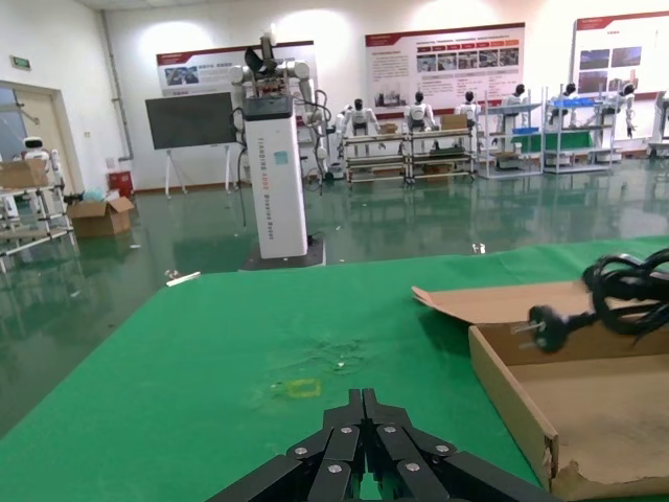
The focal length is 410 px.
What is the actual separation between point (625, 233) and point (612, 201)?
3.716 ft

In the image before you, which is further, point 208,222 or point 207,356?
point 208,222

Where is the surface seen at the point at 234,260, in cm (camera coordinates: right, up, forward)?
(-82.9, -10.2, 351.2)

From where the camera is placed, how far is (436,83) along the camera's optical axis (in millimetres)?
6282

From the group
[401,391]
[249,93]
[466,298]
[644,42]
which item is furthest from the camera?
[644,42]

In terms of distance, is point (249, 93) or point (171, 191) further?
point (171, 191)

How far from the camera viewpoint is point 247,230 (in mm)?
4391

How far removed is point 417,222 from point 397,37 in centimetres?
362.6

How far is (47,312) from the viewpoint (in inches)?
111.20

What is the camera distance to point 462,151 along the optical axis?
5.762m

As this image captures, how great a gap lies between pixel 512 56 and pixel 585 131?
1.602m

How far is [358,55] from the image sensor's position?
619.3 centimetres

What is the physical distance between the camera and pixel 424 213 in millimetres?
4210

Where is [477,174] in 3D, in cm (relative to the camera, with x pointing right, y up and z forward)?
(207.2, 106.5, 582.8)

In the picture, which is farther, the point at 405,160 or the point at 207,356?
the point at 405,160

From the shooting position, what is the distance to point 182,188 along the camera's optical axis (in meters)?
6.590

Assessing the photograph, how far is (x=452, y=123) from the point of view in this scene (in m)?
5.682

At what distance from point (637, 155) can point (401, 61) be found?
380.9cm

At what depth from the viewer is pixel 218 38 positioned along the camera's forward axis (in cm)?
614.5

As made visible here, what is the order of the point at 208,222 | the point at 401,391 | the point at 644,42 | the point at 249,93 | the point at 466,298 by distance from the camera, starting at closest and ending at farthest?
the point at 401,391 < the point at 466,298 < the point at 249,93 < the point at 208,222 < the point at 644,42

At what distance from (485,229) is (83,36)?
6229 millimetres

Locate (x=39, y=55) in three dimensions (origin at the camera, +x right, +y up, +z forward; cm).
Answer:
(-376.0, 248.1, 521.4)

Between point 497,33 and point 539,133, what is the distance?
1.709 meters
